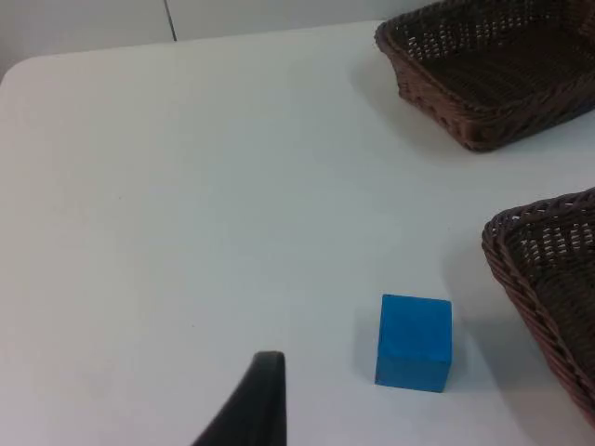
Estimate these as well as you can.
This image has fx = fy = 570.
**Question:** How much distance separates the camera from the blue cube? Give it in mm.
**Answer:** about 396 mm

**Question:** Looking at the picture, what's the actual width of the blue cube? Give it in mm.
**Answer:** about 48 mm

